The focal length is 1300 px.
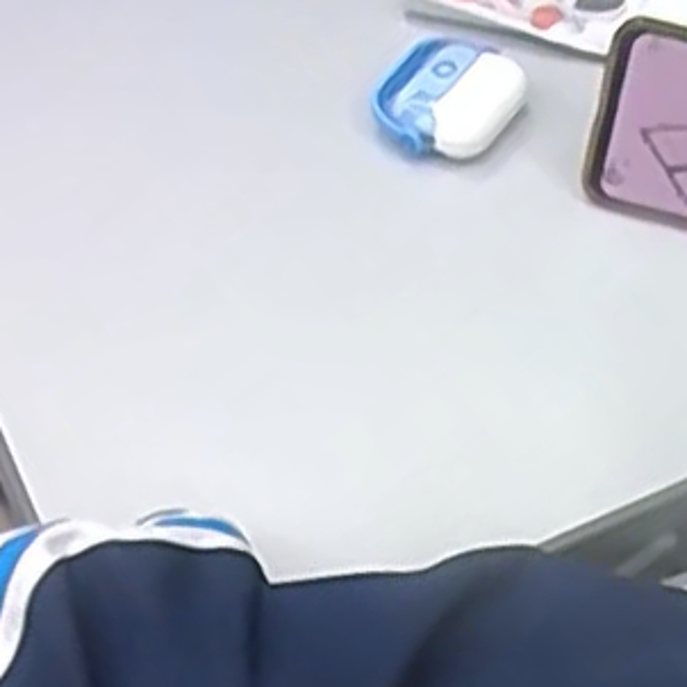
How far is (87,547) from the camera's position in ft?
1.11

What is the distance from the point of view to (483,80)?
54.3cm

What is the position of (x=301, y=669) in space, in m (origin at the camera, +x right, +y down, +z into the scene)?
(-0.010, 0.081, 0.321)

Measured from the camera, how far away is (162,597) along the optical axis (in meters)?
0.33

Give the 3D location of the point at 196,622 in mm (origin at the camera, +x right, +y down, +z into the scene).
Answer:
(-36, 70, 326)

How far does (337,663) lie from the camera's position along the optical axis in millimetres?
323

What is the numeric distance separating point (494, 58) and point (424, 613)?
29.7 centimetres

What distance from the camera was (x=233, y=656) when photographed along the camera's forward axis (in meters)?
0.32

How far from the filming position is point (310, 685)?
318mm

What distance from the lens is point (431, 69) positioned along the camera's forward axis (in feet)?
1.79

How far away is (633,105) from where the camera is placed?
50.0 cm

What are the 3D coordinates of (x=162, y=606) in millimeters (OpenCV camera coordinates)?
(-45, 66, 327)

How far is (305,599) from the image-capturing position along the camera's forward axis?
34.9 cm

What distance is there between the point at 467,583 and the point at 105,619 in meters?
0.09
